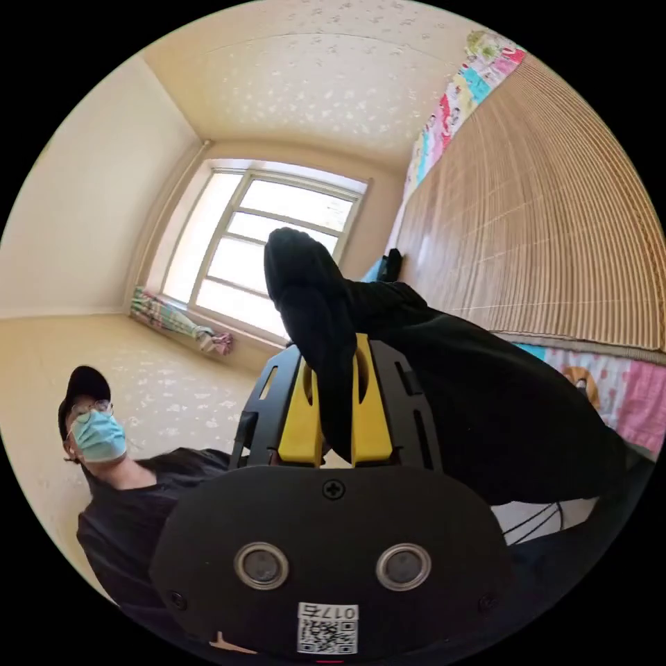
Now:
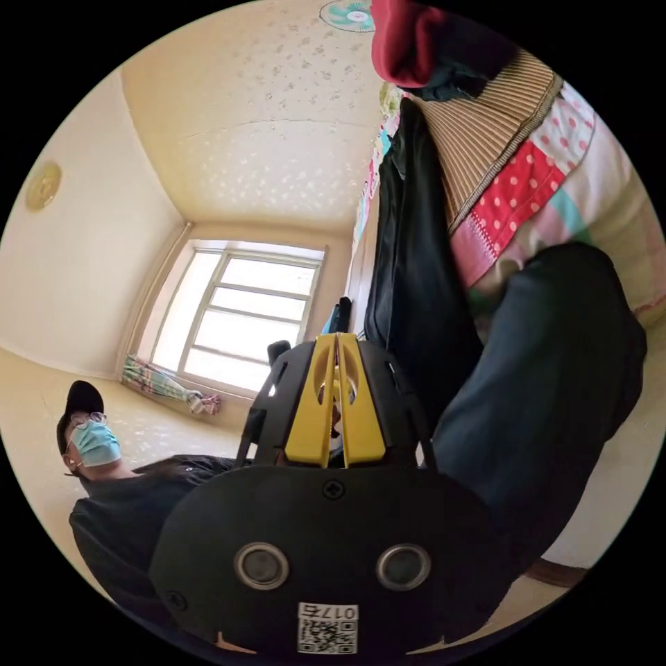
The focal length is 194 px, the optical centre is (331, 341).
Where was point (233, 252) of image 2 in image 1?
[256, 172]
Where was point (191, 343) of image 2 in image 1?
[205, 273]
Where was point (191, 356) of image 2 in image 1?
[204, 288]
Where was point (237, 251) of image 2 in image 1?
[261, 172]
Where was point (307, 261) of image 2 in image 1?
[345, 192]
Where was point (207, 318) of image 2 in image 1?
[222, 246]
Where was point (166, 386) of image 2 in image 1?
[175, 321]
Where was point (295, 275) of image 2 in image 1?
[329, 205]
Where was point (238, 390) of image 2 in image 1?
[252, 329]
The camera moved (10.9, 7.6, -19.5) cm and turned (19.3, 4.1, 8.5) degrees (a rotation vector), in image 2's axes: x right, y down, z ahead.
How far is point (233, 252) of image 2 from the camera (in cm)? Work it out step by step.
In image 1: (256, 172)
Lens distortion: too large to triangulate
Depth ≈ 224.5 cm
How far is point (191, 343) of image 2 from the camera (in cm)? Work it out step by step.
In image 1: (205, 273)
Lens distortion: too large to triangulate
Depth ≈ 194.4 cm
